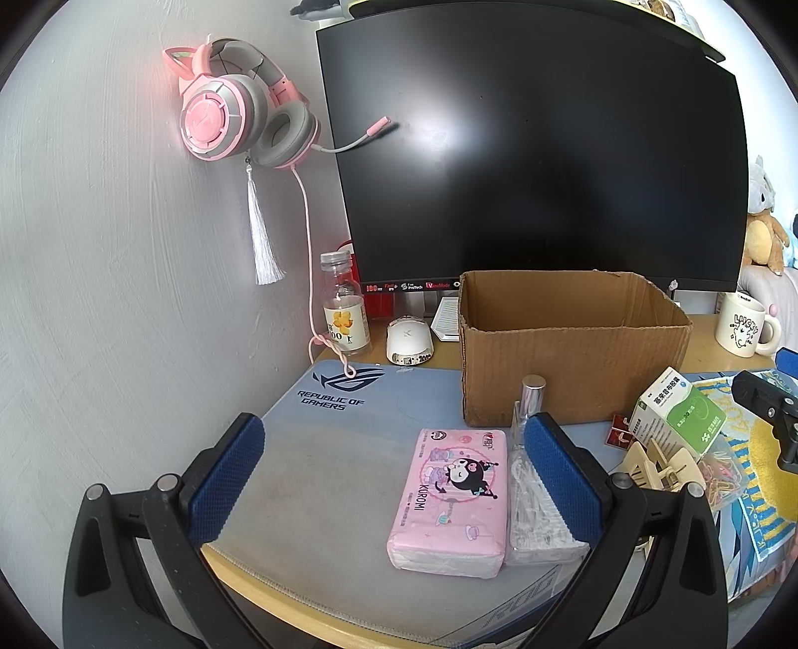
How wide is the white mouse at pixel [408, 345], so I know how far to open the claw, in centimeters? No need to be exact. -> I'd say 6 centimeters.
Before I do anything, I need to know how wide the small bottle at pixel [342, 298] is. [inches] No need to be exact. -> Looks like 2 inches.
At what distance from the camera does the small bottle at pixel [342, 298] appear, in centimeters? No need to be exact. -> Roughly 41 centimeters from the viewpoint.
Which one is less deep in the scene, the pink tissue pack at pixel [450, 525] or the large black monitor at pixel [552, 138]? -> It looks like the pink tissue pack is nearer.
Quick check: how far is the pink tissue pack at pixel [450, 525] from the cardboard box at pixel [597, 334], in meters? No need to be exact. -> approx 0.17 meters
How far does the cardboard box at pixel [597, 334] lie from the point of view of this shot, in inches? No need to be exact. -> 8 inches.
